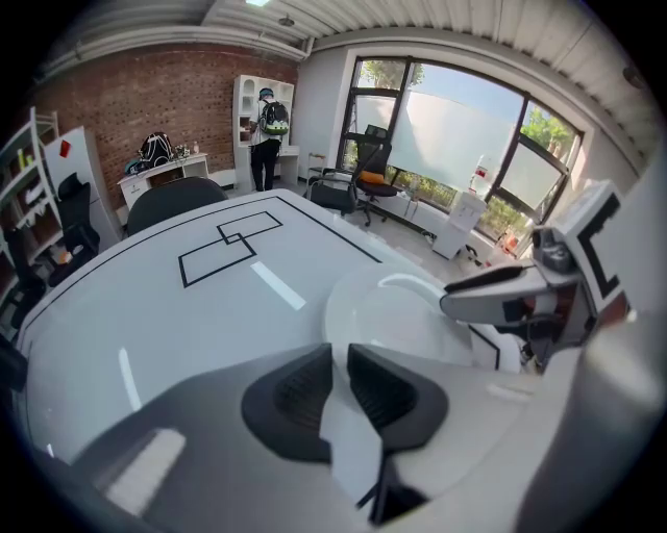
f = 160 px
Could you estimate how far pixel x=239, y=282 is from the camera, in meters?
0.156
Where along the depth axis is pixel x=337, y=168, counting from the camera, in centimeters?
280.7
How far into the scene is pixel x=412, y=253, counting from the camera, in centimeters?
179.8
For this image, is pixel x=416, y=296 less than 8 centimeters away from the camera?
Nope.
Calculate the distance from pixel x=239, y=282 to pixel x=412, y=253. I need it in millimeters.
1931
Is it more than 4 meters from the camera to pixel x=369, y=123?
Nope.
